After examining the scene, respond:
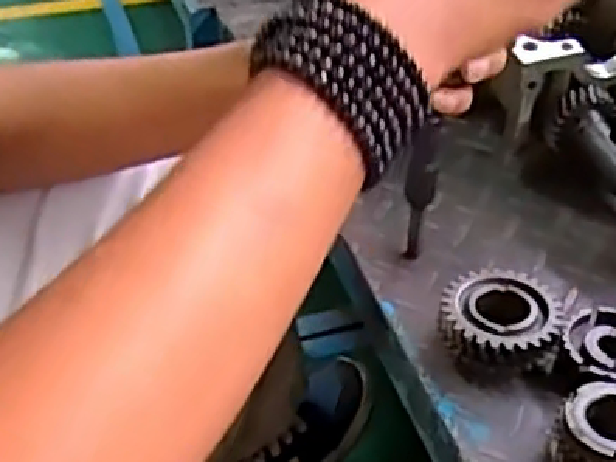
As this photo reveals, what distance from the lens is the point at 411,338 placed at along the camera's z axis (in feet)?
1.726

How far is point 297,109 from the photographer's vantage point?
30.6 centimetres

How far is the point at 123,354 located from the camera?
26.1cm

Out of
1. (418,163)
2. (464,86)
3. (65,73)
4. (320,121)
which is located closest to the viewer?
(320,121)

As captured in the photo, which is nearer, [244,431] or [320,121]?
[320,121]

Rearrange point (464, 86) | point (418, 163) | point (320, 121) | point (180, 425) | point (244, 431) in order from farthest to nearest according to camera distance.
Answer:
1. point (244, 431)
2. point (418, 163)
3. point (464, 86)
4. point (320, 121)
5. point (180, 425)

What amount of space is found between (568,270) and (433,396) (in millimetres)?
146

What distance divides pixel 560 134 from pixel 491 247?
9.1cm

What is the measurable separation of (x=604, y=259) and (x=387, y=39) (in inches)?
12.69

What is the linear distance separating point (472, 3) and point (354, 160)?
0.086 meters

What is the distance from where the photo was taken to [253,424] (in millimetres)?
947

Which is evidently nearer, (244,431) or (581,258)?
(581,258)

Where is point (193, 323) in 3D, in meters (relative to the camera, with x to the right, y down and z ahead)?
(-0.034, 0.028, 0.277)

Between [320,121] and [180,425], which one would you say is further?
[320,121]

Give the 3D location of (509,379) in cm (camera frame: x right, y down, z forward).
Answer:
(11.0, 8.1, 49.3)

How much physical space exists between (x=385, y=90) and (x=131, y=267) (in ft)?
0.357

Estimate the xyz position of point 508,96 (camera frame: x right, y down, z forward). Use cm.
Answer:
(14.1, -9.5, 64.8)

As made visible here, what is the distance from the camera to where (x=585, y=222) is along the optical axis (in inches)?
24.36

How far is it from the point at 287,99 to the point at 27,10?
8.453ft

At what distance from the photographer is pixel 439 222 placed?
61.7 cm

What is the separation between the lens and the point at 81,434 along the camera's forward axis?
0.822ft

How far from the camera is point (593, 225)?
61.5 cm

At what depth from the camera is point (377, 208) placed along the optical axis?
641mm
